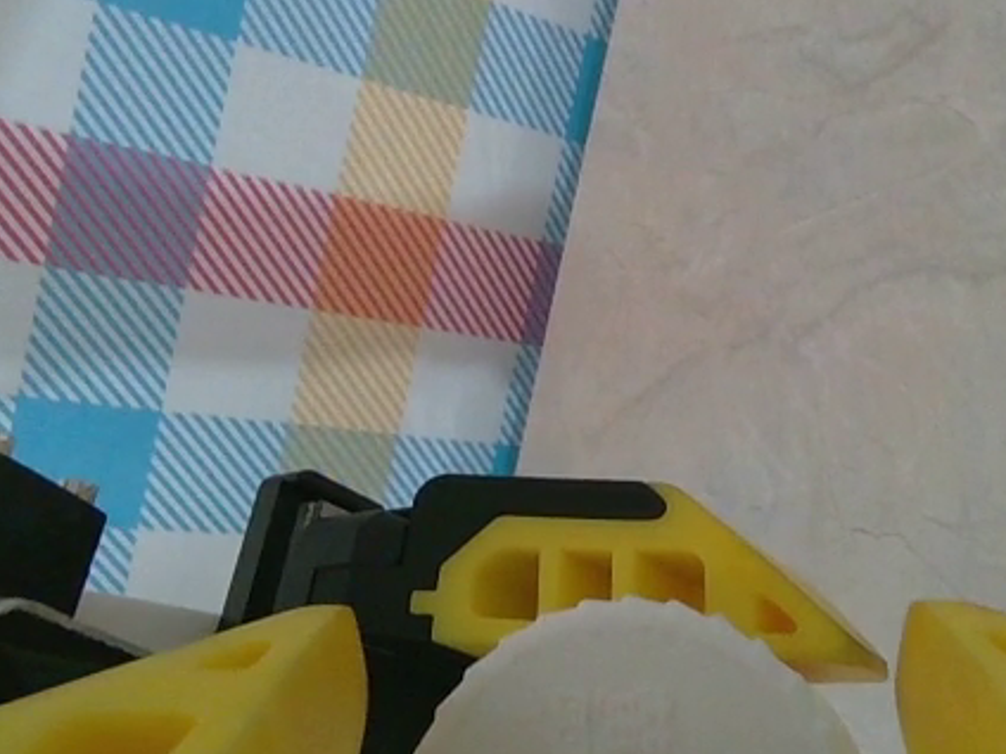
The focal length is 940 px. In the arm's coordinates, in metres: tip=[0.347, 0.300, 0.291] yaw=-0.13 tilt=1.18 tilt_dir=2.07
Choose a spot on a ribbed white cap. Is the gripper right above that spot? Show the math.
Ribbed white cap: pixel (634, 750)
Where the gripper would land: (625, 653)
Error right in the image ≈ 0.000 m
Error up in the image ≈ -0.008 m
Image right, in the arm's axes = (cos(yaw), sin(yaw)) = (cos(-0.13), sin(-0.13)) = (0.992, -0.130)
Image up, in the arm's axes = (-sin(yaw), cos(yaw)) = (0.130, 0.992)
Move = error right * image right + error up * image up = 0.000 * (0.992, -0.130) + (-0.008) * (0.130, 0.992) = (-0.001, -0.008) m
Goal = tip + move = (0.347, 0.300) + (-0.001, -0.008) = (0.346, 0.292) m
Distance to move = sqrt((-0.001)^2 + (-0.008)^2) = 0.008 m
Lined up (within 0.02 m)? 0.008 < 0.02, so yes
